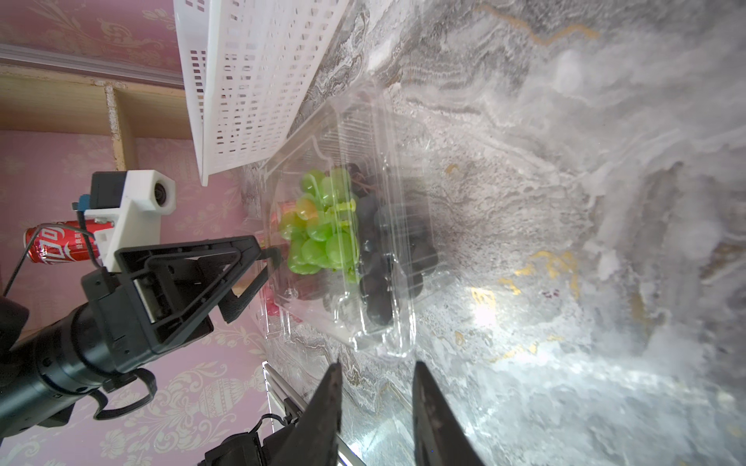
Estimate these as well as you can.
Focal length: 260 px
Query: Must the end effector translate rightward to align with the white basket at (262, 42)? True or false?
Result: false
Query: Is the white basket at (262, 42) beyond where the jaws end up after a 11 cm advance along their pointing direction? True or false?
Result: true
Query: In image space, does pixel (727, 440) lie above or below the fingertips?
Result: below
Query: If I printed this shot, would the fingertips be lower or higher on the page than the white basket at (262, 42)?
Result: lower
